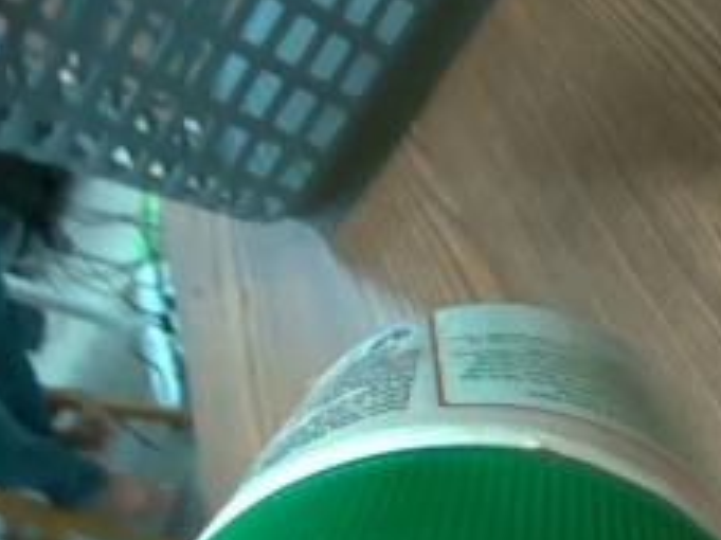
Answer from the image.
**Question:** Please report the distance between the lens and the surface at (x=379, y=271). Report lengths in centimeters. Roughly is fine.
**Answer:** Approx. 61 centimeters.

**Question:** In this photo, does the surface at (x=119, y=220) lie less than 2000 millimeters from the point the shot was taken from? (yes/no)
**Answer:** No.

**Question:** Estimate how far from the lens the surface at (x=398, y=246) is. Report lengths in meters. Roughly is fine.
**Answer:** Approx. 0.60 meters.

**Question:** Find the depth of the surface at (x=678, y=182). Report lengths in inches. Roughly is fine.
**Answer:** Approx. 17 inches.

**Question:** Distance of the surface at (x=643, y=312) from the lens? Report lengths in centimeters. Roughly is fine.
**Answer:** Approx. 43 centimeters.

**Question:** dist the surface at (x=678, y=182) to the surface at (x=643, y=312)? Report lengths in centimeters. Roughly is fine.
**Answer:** Approx. 6 centimeters.

